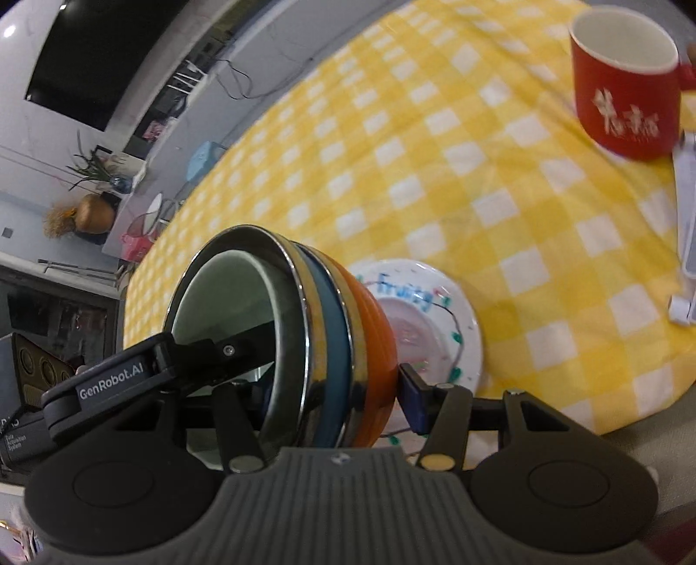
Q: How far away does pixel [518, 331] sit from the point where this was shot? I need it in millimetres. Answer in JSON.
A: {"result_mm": 194}
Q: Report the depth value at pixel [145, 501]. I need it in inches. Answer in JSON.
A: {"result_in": 1.6}
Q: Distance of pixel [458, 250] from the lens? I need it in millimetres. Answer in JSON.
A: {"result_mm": 236}
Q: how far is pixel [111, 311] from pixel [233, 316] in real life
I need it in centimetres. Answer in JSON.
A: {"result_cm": 295.3}
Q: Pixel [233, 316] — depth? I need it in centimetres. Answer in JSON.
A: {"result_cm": 15.7}
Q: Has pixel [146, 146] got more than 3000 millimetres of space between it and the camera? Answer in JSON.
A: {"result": false}
